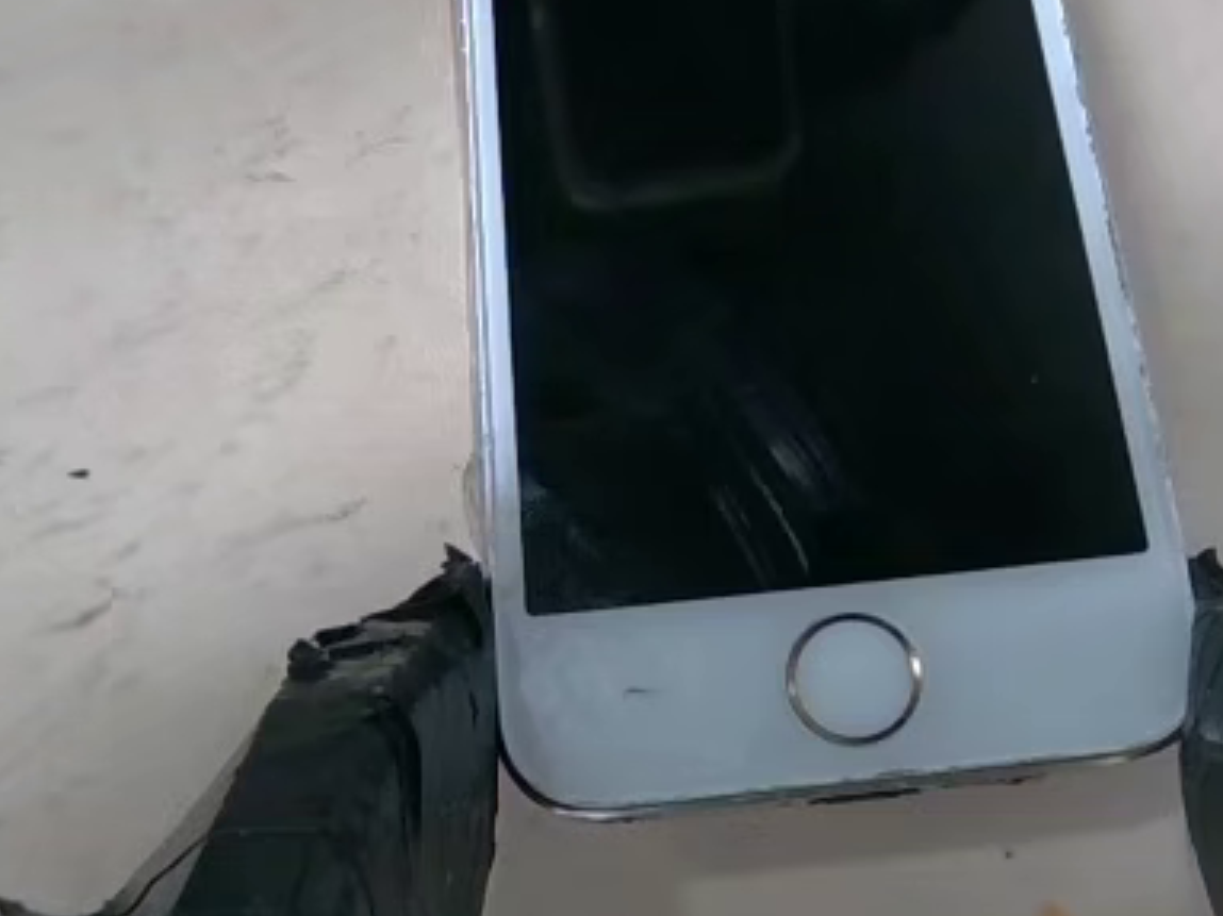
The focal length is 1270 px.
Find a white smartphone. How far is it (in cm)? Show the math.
Location: (835, 521)
Edges: (480, 298), (1113, 247)
Span in the image = sqrt((1113 - 480)**2 + (298 - 247)**2) = 635 px
Real span ~ 5.5 cm
Depth = focal length * real span / span in the image = 1270 * 5.5 / 635 = 11.0 cm
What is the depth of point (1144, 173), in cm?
12.4
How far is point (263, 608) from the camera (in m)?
0.118
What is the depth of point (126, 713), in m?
0.116
